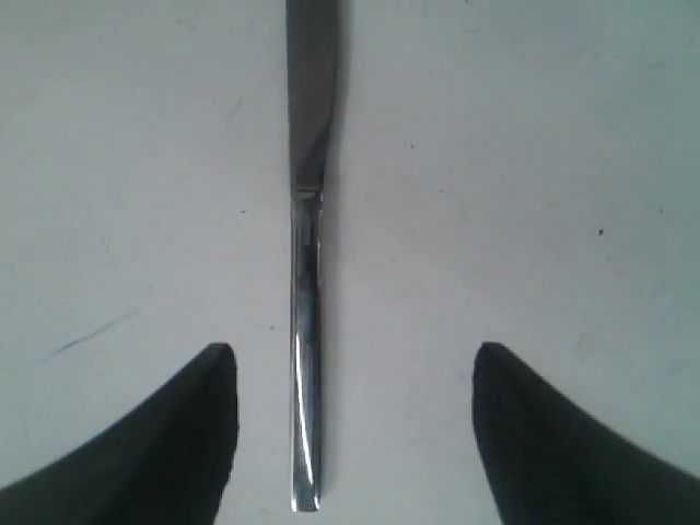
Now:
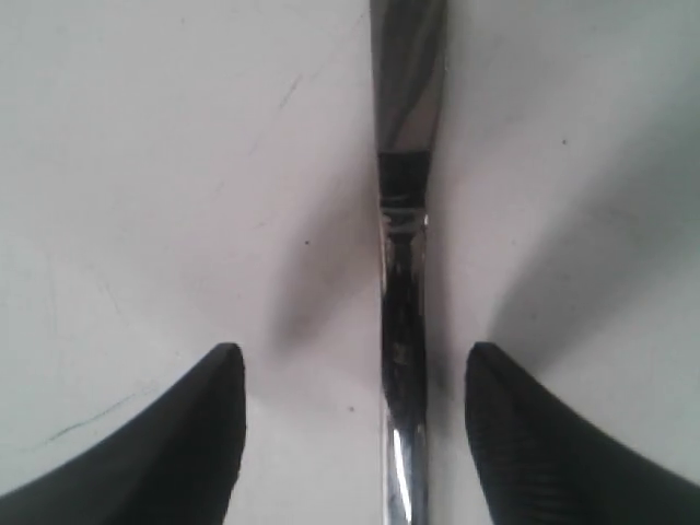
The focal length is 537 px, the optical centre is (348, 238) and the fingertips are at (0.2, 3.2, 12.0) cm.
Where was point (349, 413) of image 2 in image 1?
[270, 331]
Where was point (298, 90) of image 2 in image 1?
[242, 106]
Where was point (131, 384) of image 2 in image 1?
[120, 309]
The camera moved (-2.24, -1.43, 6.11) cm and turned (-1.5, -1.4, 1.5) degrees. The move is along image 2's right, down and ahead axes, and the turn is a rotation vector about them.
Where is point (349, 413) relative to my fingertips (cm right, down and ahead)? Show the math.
Same point in image 1: (270, 331)
Lens distortion: small
With the camera's turn undone = (270, 331) rotated by (1.5, 1.4, -1.5) degrees = (286, 318)
Shift in y = 318 - 413 = -95 px
Pixels from centre = 318 - 238 = 80 px
Depth = (focal length * move down - pixels from centre * move ahead) / shift = (537 * (-1.43) - 80 * 6.11) / (-95) = (-767.91 - 488.8) / (-95) = -1256.71 / (-95) = 13.2 cm
Right of the camera = (x - centre x) * depth / focal length = (349 - 348) * 13.2 / 537 = 0.0 cm
Down from the camera = (y - centre y) * depth / focal length = (413 - 238) * 13.2 / 537 = 4.3 cm
Offset = (right, down, depth) - fingertips = (0.0, 4.3, 13.2) - (0.2, 3.2, 12.0) = (-0.2, 1.1, 1.2) cm
Would the fingertips close on that exact spot? maybe
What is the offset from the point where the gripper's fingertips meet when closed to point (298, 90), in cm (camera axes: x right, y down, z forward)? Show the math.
Same point in image 1: (242, 106)
Lens distortion: small
With the camera's turn undone = (242, 106) rotated by (1.5, 1.4, -1.5) degrees = (251, 94)
Shift in x = 251 - 298 = -47 px
Pixels from centre = 251 - 348 = -97 px
Depth = (focal length * move right - pixels from centre * move ahead) / shift = (537 * (-2.24) - (-97) * 6.11) / (-47) = (-1202.88 - (-592.67)) / (-47) = -610.21 / (-47) = 13.0 cm
Right of the camera = (x - centre x) * depth / focal length = (298 - 348) * 13.0 / 537 = -1.2 cm
Down from the camera = (y - centre y) * depth / focal length = (90 - 238) * 13.0 / 537 = -3.6 cm
Offset = (right, down, depth) - fingertips = (-1.2, -3.6, 13.0) - (0.2, 3.2, 12.0) = (-1.4, -6.8, 1.0) cm
Would the fingertips close on that exact spot? no
